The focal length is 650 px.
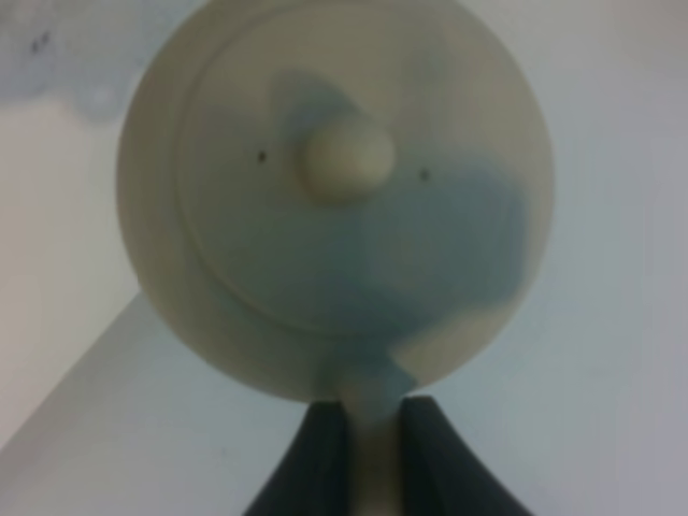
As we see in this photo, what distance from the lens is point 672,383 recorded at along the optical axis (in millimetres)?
398

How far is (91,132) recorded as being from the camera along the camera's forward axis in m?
0.271

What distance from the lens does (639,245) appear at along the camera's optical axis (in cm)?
39.7

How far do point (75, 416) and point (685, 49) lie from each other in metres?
0.462

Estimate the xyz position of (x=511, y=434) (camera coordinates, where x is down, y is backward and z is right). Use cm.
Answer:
(11.1, -41.9, 10.9)

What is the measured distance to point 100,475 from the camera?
1.516 feet

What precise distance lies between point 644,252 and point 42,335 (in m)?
0.357

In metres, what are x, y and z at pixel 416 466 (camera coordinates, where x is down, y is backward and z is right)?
(0.030, -0.096, 0.011)

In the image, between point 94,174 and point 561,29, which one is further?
point 561,29

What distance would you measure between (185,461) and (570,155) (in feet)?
1.071

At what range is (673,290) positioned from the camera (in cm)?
39.4

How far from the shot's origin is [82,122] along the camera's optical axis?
0.858 feet

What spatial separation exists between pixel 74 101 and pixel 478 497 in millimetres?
224

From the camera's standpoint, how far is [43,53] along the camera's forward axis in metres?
0.220

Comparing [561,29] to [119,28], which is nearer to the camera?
[119,28]

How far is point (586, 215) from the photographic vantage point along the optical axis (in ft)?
1.324

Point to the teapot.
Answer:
[334, 192]

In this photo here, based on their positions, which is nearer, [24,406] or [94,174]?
[94,174]
